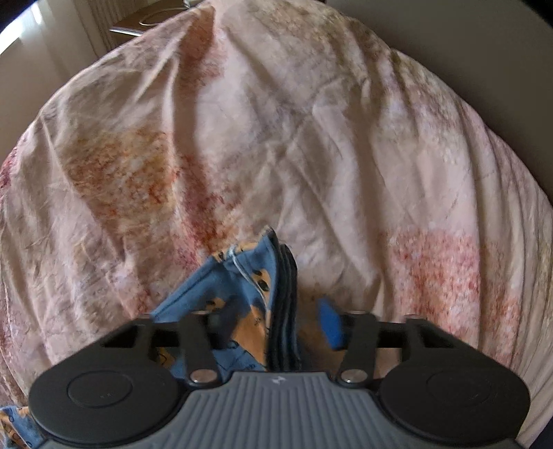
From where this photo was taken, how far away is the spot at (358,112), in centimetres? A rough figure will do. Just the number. 25
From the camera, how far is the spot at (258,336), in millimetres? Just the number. 159
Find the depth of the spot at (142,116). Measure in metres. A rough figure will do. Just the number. 0.22
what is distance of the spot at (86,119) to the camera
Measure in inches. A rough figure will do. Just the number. 8
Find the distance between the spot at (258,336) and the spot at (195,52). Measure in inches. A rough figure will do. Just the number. 13
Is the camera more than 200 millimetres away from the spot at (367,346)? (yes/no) no
